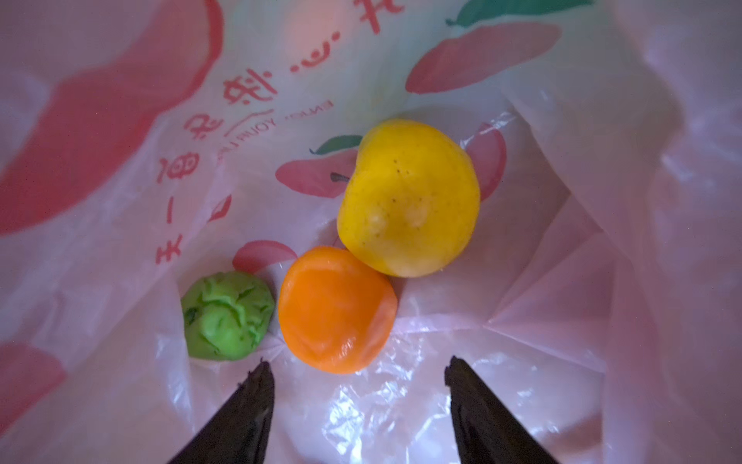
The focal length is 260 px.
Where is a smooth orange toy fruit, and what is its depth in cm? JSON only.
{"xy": [336, 300], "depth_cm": 14.7}
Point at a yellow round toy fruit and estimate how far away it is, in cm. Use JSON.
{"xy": [410, 202], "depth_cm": 11.2}
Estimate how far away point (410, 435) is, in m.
0.16
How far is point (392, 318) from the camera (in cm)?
16.3
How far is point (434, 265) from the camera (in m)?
0.12
